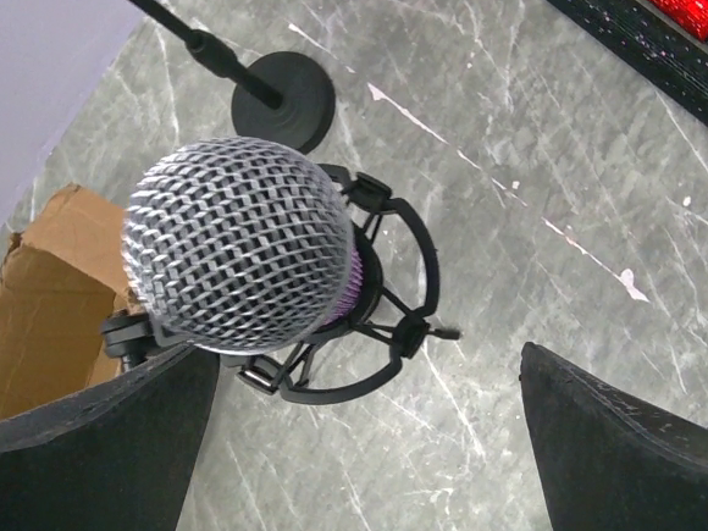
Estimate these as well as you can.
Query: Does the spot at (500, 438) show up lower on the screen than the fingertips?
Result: Yes.
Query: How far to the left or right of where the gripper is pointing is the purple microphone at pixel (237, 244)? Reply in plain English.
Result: The lateral move that lines the hand up with the purple microphone at pixel (237, 244) is 0.025m to the left.
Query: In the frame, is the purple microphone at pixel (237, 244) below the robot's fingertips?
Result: No.
